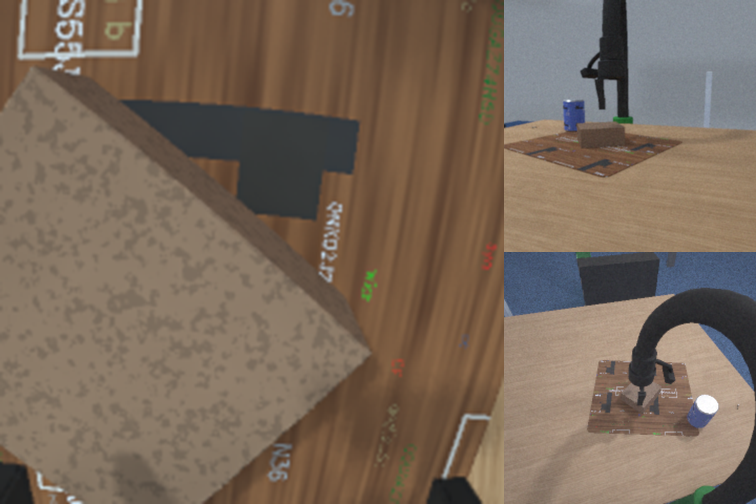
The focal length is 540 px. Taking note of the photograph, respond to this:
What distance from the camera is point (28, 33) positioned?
0.17 meters

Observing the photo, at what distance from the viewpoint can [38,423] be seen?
14.9 cm

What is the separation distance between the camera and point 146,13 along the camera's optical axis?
6.61 inches

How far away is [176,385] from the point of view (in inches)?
5.74

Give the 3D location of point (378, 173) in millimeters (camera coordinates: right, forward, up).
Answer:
(43, 181, 28)

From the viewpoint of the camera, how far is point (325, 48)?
0.17 meters

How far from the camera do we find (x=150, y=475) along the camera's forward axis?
0.15m

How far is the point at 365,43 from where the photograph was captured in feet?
0.56

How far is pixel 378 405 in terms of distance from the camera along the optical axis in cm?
20.3

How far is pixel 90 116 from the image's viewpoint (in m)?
0.13
